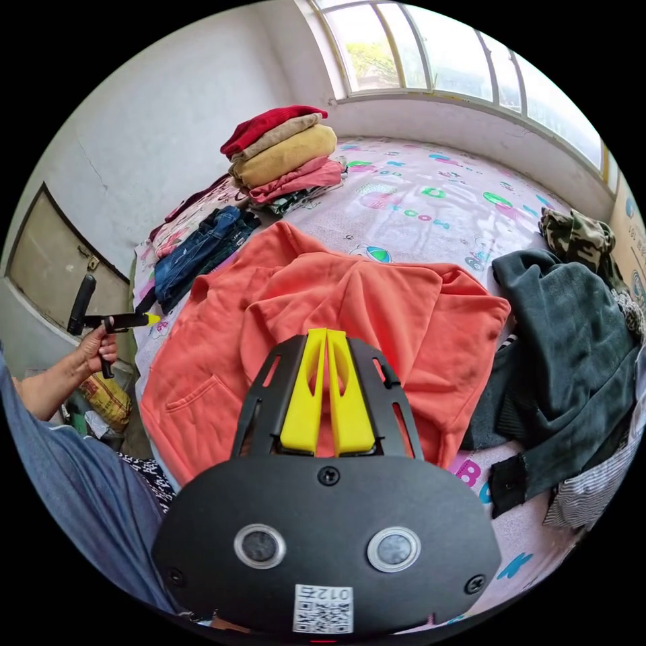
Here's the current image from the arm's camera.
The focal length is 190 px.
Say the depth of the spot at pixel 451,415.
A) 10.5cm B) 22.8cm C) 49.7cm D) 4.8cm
B)
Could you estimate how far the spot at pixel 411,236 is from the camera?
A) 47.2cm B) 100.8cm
A)
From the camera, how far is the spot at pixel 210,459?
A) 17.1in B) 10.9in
B)
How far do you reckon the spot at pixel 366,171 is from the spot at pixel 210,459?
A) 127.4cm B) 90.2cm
A)
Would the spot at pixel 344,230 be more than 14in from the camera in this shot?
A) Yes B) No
A)
